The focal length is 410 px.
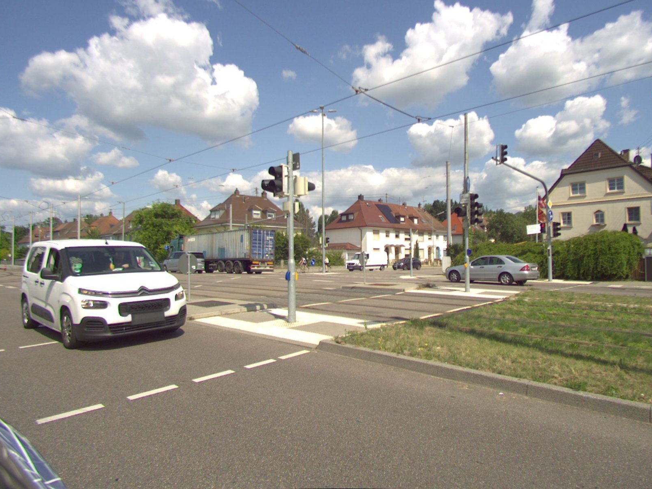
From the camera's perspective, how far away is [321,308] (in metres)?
10.7

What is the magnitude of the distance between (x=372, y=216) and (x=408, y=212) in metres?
12.5

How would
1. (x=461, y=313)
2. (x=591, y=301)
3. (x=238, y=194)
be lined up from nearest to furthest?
1. (x=461, y=313)
2. (x=591, y=301)
3. (x=238, y=194)

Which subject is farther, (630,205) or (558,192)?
(558,192)

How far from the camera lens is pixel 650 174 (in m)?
39.9

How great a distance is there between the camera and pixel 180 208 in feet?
250

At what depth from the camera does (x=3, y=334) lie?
791cm

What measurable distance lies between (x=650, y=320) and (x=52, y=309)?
455 inches

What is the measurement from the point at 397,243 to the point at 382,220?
4.51 metres

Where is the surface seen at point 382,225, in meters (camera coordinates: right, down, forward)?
(9.12, -2.99, 65.50)

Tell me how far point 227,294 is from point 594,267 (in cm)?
1865

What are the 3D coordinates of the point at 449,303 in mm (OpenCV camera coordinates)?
(3483, 1622, 11359)

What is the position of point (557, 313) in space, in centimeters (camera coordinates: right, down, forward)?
(499, 144, 859)

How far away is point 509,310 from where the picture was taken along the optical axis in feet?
32.0

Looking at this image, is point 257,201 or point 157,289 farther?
point 257,201

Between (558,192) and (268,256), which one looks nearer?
(268,256)

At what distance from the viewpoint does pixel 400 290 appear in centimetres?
1478

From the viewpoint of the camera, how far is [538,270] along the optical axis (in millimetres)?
17747

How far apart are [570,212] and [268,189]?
4268 centimetres

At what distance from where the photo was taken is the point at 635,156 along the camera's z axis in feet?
136

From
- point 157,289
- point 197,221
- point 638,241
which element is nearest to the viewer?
point 157,289

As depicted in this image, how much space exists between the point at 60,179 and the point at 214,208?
1613 inches

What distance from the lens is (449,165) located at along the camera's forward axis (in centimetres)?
3439
